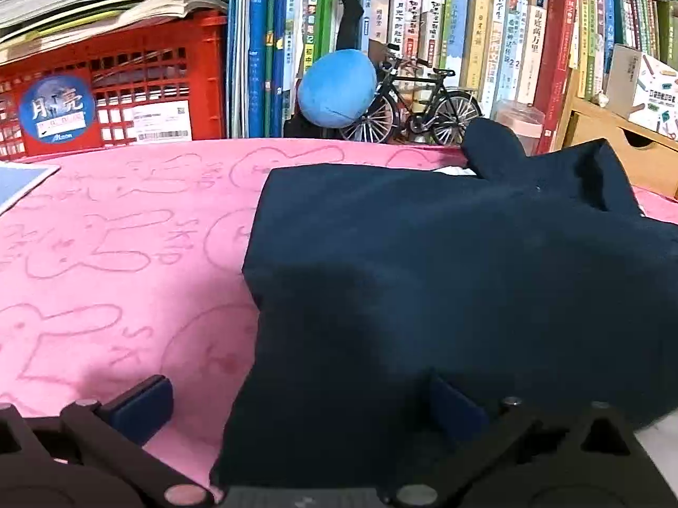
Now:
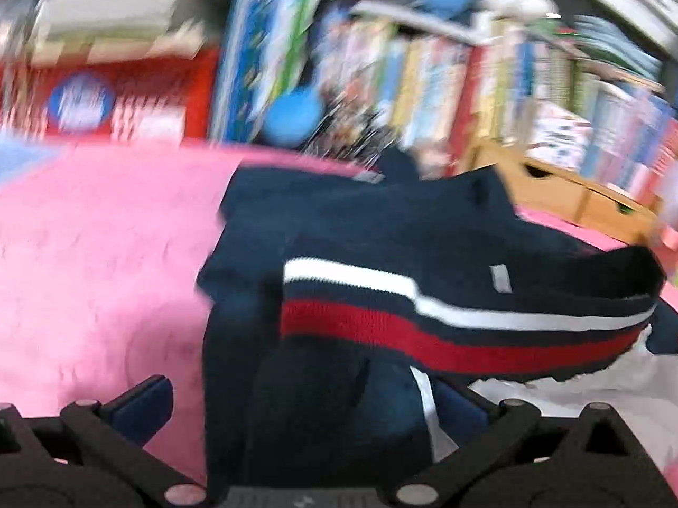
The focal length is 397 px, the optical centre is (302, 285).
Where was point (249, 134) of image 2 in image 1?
[281, 115]
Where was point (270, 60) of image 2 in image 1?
[295, 16]
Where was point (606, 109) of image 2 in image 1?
out of view
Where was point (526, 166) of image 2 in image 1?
[625, 132]
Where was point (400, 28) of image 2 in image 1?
out of view
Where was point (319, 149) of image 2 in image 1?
[376, 127]
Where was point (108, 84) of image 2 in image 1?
[86, 78]
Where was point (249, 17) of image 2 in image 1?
out of view
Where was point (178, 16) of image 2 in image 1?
out of view
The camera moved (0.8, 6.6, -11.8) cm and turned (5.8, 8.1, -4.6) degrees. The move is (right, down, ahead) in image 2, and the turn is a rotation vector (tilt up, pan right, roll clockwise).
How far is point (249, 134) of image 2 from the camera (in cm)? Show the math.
In image 1: (281, 115)
Lens distortion: too large to triangulate
Depth by eye: about 47.7 cm
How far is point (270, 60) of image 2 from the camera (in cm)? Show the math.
In image 1: (295, 16)
Lens distortion: too large to triangulate
Depth by eye: about 43.2 cm
